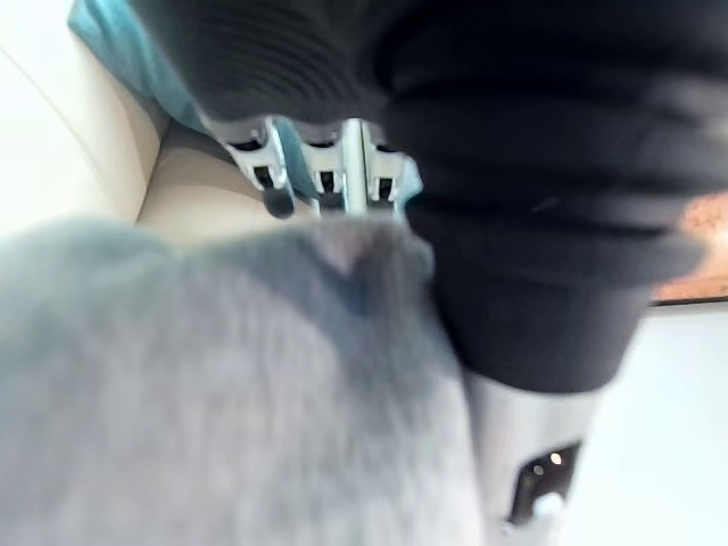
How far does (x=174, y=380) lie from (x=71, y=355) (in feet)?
0.066

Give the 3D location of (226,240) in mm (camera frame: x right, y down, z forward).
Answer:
(-34, -10, 81)

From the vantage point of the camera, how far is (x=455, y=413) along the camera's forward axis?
0.223 ft

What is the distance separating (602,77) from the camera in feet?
0.128

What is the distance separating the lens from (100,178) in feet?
1.324

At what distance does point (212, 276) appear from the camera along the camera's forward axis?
0.076 meters

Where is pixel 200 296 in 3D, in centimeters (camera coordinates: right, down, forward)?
(-3.9, 0.3, 7.8)

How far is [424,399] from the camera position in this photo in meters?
0.071

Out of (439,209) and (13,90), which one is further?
(13,90)

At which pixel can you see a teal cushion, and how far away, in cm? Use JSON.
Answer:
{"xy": [120, 51], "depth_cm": 37.6}

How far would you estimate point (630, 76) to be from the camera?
38mm

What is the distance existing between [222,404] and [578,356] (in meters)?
0.069

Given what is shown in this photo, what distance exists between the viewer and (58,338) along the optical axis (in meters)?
0.070

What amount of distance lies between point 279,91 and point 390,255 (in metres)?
0.039

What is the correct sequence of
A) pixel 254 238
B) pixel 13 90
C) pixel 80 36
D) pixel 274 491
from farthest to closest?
pixel 80 36 > pixel 13 90 > pixel 254 238 > pixel 274 491

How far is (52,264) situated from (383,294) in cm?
7.3

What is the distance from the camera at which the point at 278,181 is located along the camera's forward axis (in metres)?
0.163

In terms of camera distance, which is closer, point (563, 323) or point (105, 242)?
point (563, 323)
